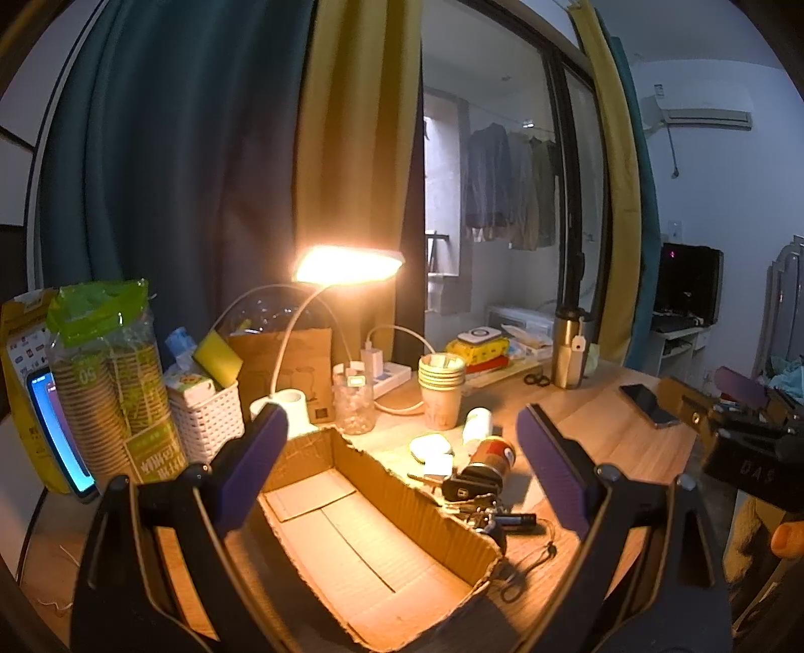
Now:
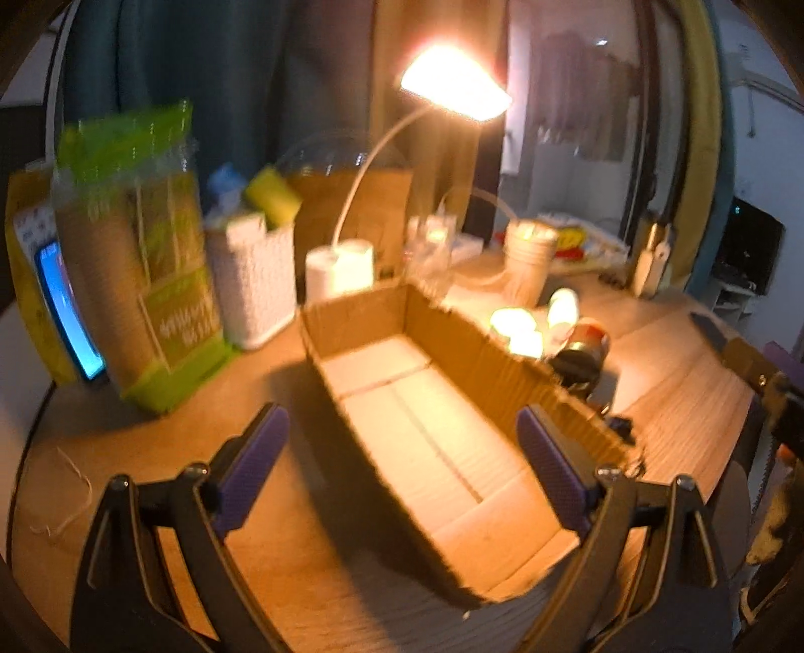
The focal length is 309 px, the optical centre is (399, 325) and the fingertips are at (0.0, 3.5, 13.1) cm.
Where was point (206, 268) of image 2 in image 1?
[171, 420]
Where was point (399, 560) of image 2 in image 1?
[332, 634]
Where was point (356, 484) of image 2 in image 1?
[294, 583]
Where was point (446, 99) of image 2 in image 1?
[343, 280]
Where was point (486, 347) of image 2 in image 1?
[389, 479]
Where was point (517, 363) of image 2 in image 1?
[411, 490]
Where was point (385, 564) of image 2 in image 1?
[323, 636]
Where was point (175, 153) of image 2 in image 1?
[138, 326]
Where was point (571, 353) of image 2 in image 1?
[474, 468]
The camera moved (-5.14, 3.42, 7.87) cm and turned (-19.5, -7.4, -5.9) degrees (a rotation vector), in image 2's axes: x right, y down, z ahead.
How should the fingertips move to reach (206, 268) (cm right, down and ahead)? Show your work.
Same point in image 1: (171, 420)
Lens distortion: too large to triangulate
Estimated depth ≈ 23.7 cm
Right of the camera ≈ -17.4 cm
Down from the camera ≈ -5.1 cm
Offset = (right, down, depth) − fingertips = (-17.4, -5.1, 23.7) − (0.0, 3.5, 13.1) = (-17.4, -8.6, 10.6) cm
Is that point where the fingertips would close? no
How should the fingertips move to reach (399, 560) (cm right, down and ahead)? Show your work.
Same point in image 1: (332, 634)
Lens distortion: too large to triangulate
Estimated depth ≈ 15.1 cm
Right of the camera ≈ 0.0 cm
Down from the camera ≈ 14.6 cm
Offset = (right, down, depth) − fingertips = (0.0, 14.6, 15.1) − (0.0, 3.5, 13.1) = (0.0, 11.1, 2.0) cm
Is that point where the fingertips would close? no
